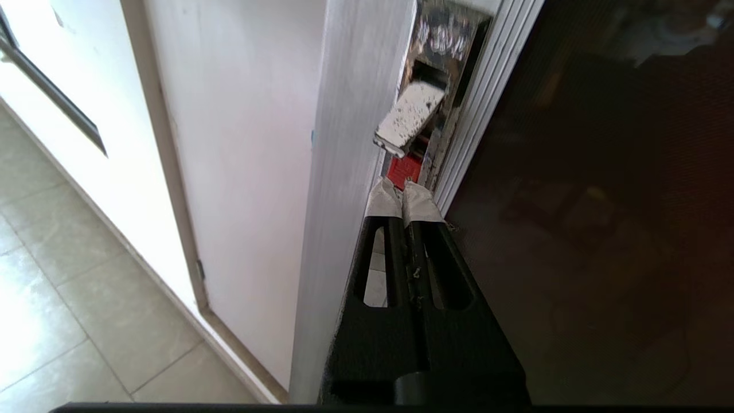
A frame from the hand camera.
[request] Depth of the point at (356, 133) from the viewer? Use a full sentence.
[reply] In camera coordinates, the point at (356, 133) has a depth of 0.182 meters.
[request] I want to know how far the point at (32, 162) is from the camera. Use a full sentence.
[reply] The depth of the point at (32, 162) is 1.785 meters.
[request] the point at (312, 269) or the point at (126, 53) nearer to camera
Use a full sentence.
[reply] The nearer to the camera, of the point at (312, 269) and the point at (126, 53), is the point at (312, 269).
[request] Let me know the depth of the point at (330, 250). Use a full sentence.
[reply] Along the camera's viewing axis, the point at (330, 250) is 0.245 meters out.
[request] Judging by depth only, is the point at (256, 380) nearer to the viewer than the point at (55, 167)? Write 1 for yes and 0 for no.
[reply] 1
